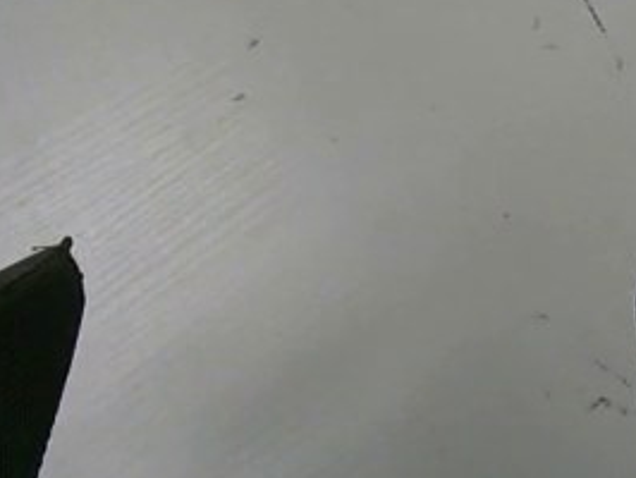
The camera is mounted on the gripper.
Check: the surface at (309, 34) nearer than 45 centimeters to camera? Yep.
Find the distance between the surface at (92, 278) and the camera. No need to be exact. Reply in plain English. The range from the camera to the surface at (92, 278) is 34 centimeters.
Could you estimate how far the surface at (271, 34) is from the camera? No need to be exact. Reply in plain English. From the viewpoint of this photo, the surface at (271, 34) is 36 centimeters away.
